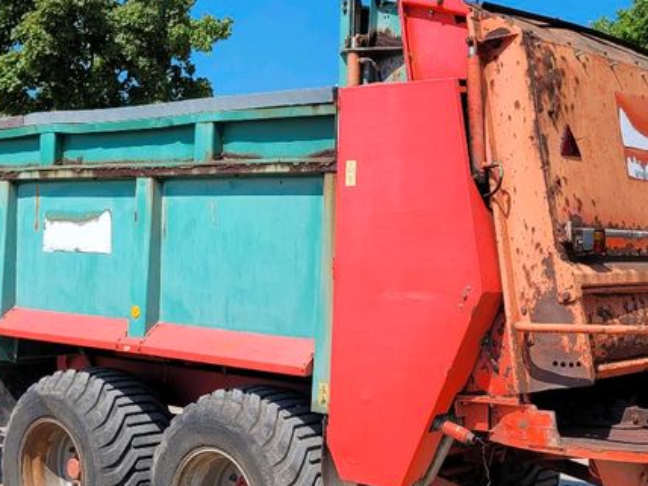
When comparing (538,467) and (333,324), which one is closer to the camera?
(333,324)

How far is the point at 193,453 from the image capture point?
181 inches

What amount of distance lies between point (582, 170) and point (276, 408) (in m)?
1.61

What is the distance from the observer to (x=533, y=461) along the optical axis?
15.5 feet

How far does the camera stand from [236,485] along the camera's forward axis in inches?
184

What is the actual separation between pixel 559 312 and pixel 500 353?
10.6 inches

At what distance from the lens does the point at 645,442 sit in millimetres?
3875

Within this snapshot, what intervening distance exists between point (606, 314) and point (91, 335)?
2617 mm

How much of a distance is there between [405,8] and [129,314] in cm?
206

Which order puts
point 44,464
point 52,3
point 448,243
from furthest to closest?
point 52,3 → point 44,464 → point 448,243

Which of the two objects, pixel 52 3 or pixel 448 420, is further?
pixel 52 3

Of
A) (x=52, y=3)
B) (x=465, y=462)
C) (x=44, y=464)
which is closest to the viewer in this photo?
(x=465, y=462)

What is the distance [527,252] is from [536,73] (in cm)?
73

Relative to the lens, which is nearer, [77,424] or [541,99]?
[541,99]

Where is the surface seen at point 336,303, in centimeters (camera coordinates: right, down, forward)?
(5, 25, 419)

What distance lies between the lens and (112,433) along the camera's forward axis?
16.2 ft

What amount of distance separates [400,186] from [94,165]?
1.98 m

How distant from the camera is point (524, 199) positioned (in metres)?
3.93

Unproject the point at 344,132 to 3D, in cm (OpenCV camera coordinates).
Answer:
(8, -45, 422)

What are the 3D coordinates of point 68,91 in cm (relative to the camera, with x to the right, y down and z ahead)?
(-434, -257, 1751)

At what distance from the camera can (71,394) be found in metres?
5.14

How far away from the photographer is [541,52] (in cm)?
414

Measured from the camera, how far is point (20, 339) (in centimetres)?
580
